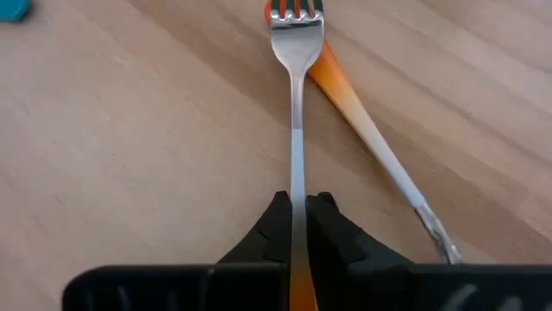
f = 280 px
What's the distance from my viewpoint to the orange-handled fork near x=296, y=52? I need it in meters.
0.101 meters
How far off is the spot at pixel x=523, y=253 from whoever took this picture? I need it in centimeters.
9.8 centimeters
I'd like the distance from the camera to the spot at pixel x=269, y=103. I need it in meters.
0.112 meters
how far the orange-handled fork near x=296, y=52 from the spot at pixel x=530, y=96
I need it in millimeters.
94 millimeters
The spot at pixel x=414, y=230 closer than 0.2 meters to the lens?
yes
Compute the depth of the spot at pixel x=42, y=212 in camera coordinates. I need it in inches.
4.2 inches
